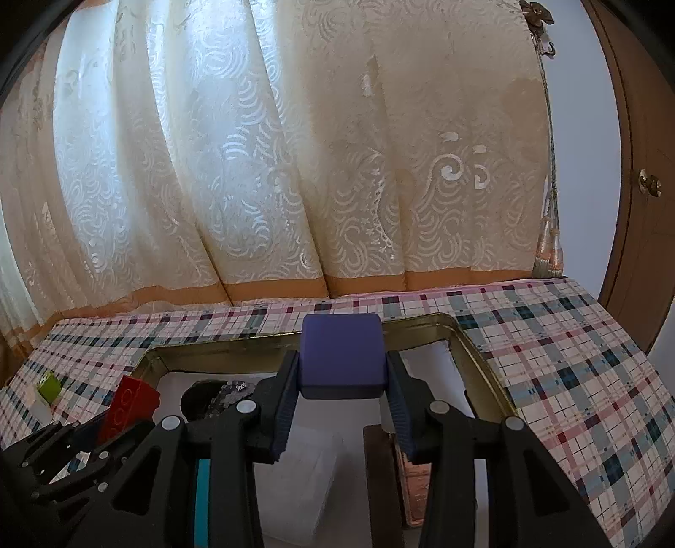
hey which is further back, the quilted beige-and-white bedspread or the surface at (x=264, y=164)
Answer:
Not found.
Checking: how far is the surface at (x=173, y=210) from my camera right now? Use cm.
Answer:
27.2 centimetres.
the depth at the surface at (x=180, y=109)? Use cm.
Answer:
20.7 centimetres.
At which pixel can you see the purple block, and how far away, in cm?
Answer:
(x=342, y=358), 11.0 centimetres
